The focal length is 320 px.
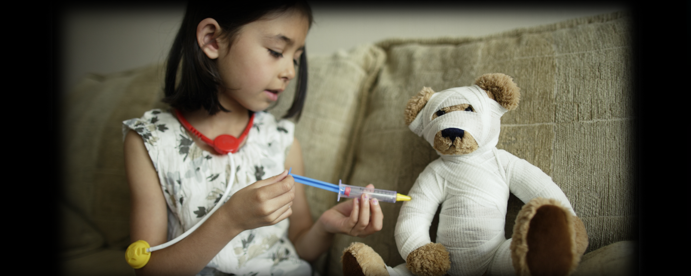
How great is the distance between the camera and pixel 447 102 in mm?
479

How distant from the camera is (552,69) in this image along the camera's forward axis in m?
0.58

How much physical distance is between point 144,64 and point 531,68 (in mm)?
1338

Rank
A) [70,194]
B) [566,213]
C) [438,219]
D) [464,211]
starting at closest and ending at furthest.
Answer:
[566,213] < [464,211] < [438,219] < [70,194]

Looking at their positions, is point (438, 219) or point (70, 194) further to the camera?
point (70, 194)

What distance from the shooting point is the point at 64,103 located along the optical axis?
3.62 ft

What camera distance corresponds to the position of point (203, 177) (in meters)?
0.67

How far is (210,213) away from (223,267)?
133 mm

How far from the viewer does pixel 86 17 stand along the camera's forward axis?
3.31ft

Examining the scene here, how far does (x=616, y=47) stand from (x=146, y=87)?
1224 mm

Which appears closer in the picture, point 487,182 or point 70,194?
point 487,182

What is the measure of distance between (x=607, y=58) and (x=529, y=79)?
117mm

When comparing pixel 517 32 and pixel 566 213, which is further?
pixel 517 32

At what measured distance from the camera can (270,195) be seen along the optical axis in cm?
51

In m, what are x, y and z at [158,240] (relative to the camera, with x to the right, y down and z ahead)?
(-0.37, 0.20, 0.63)

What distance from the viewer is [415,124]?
0.53 metres

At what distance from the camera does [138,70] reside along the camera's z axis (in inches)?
45.7

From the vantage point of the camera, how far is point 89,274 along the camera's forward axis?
2.59ft

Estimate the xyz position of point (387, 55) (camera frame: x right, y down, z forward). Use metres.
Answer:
(0.13, -0.25, 0.99)

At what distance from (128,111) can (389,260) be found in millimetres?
917

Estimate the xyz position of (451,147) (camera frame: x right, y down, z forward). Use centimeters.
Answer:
(15, 1, 47)

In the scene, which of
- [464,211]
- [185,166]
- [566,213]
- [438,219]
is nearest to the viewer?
[566,213]

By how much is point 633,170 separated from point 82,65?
5.23ft
